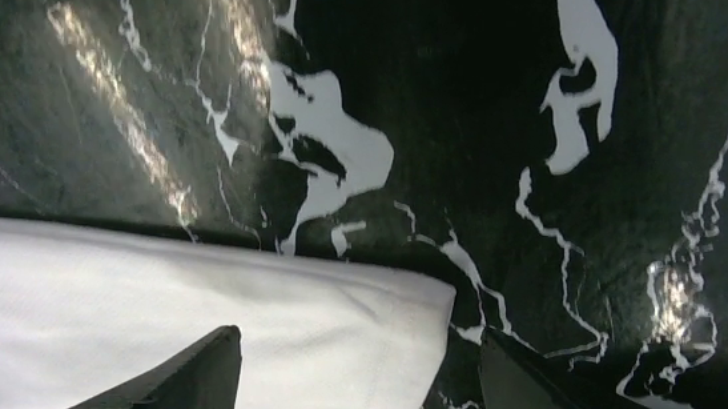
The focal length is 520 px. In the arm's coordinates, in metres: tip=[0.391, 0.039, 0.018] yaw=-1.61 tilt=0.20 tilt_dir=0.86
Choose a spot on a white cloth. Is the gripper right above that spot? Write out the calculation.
White cloth: at (51, 313)
Spot straight below the gripper: (361, 312)
Gap right in the image ≈ -0.111 m
Gap up in the image ≈ -0.019 m
Image right, in the arm's axes = (cos(yaw), sin(yaw)) = (cos(-1.61), sin(-1.61)) = (-0.039, -0.999)
Image up, in the arm's axes = (-sin(yaw), cos(yaw)) = (0.999, -0.039)
Move = gap right × image right + gap up × image up = -0.111 × (-0.039, -0.999) + (-0.019) × (0.999, -0.039) = (-0.015, 0.112) m
Target = tip + move = (0.391, 0.039) + (-0.015, 0.112) = (0.376, 0.151) m
Length of the move = √((-0.015)² + 0.112²) = 0.113 m
Lined up (within 0.02 m)? 0.113 ≥ 0.02, so no
